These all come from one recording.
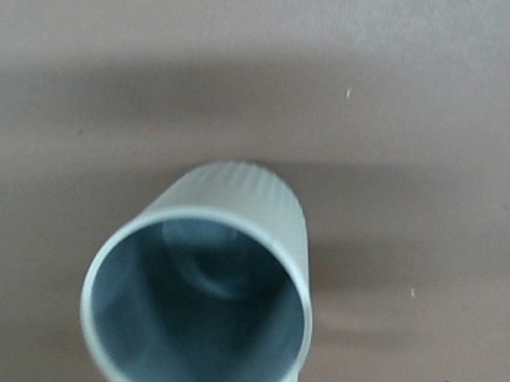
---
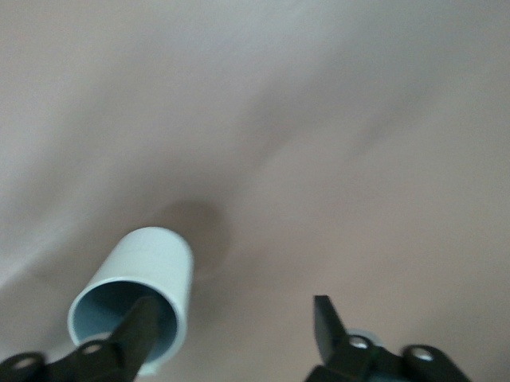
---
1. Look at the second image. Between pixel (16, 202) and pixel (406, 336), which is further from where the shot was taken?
pixel (406, 336)
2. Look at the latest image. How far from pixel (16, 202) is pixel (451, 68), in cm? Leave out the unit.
41.3
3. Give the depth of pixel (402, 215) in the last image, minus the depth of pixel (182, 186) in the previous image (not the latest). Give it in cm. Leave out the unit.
7.4
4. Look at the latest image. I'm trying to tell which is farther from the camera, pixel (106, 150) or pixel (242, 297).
pixel (242, 297)
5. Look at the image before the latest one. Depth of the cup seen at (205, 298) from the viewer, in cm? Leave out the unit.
29.3
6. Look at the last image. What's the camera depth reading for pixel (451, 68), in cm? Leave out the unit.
28.2
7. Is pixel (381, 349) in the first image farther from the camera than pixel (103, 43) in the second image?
yes
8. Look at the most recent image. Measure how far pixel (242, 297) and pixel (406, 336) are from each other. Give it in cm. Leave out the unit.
21.0
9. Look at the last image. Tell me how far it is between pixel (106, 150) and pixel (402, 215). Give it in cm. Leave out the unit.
29.6
